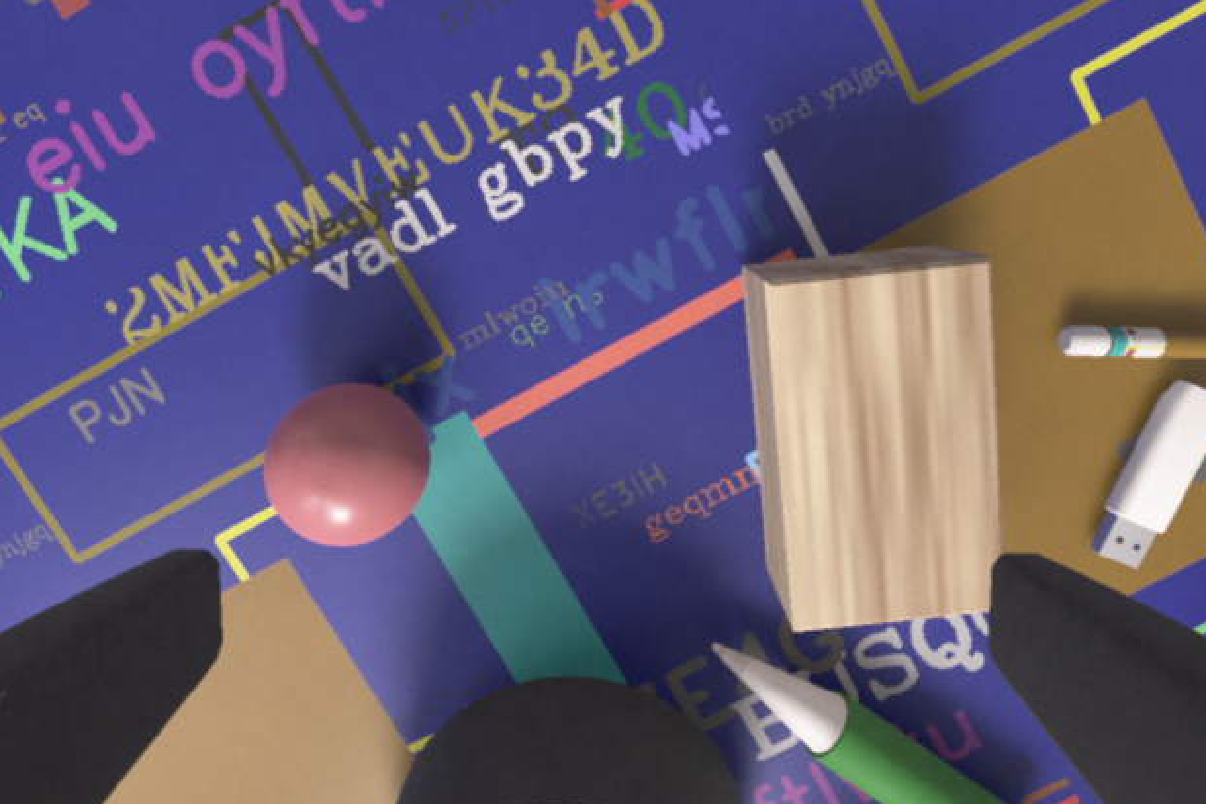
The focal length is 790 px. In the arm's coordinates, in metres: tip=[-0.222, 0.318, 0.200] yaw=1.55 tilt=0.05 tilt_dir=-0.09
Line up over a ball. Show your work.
Ball: at (347, 464)
Spot straight below the gripper: (608, 388)
Offset right in the picture ≈ -0.060 m
Offset up in the picture ≈ -0.008 m
Picture right, in the arm's axes = (cos(yaw), sin(yaw)) = (cos(1.55), sin(1.55)) = (0.021, 1.000)
Picture up, in the arm's axes = (-sin(yaw), cos(yaw)) = (-1.000, 0.021)
Move = offset right * picture right + offset up * picture up = -0.060 * (0.021, 1.000) + (-0.008) * (-1.000, 0.021) = (0.007, -0.060) m
New position = tip + move = (-0.222, 0.318) + (0.007, -0.060) = (-0.215, 0.258) m
Distance to move = sqrt(0.007^2 + (-0.060)^2) = 0.060 m
Lined up already (within 0.02 m)? 0.060 >= 0.02, so no
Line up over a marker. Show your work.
Marker: at (866, 748)
Spot straight below the gripper: (608, 388)
Offset right in the picture ≈ 0.069 m
Offset up in the picture ≈ -0.095 m
Picture right, in the arm's axes = (cos(yaw), sin(yaw)) = (cos(1.55), sin(1.55)) = (0.021, 1.000)
Picture up, in the arm's axes = (-sin(yaw), cos(yaw)) = (-1.000, 0.021)
Move = offset right * picture right + offset up * picture up = 0.069 * (0.021, 1.000) + (-0.095) * (-1.000, 0.021) = (0.096, 0.067) m
New position = tip + move = (-0.222, 0.318) + (0.096, 0.067) = (-0.126, 0.385) m
Distance to move = sqrt(0.096^2 + 0.067^2) = 0.117 m
Lined up already (within 0.02 m)? 0.117 >= 0.02, so no
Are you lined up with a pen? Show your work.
Pen: at (1187, 343)
Spot straight below the gripper: (608, 388)
Offset right in the picture ≈ 0.152 m
Offset up in the picture ≈ 0.014 m
Picture right, in the arm's axes = (cos(yaw), sin(yaw)) = (cos(1.55), sin(1.55)) = (0.021, 1.000)
Picture up, in the arm's axes = (-sin(yaw), cos(yaw)) = (-1.000, 0.021)
Move = offset right * picture right + offset up * picture up = 0.152 * (0.021, 1.000) + 0.014 * (-1.000, 0.021) = (-0.011, 0.152) m
New position = tip + move = (-0.222, 0.318) + (-0.011, 0.152) = (-0.233, 0.470) m
Distance to move = sqrt((-0.011)^2 + 0.152^2) = 0.152 m
Lined up (within 0.02 m)? 0.152 >= 0.02, so no
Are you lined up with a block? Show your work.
Block: at (876, 433)
Spot straight below the gripper: (608, 388)
Offset right in the picture ≈ 0.062 m
Offset up in the picture ≈ -0.002 m
Picture right, in the arm's axes = (cos(yaw), sin(yaw)) = (cos(1.55), sin(1.55)) = (0.021, 1.000)
Picture up, in the arm's axes = (-sin(yaw), cos(yaw)) = (-1.000, 0.021)
Move = offset right * picture right + offset up * picture up = 0.062 * (0.021, 1.000) + (-0.002) * (-1.000, 0.021) = (0.003, 0.062) m
New position = tip + move = (-0.222, 0.318) + (0.003, 0.062) = (-0.219, 0.380) m
Distance to move = sqrt(0.003^2 + 0.062^2) = 0.062 m
Lined up (within 0.02 m)? 0.062 >= 0.02, so no
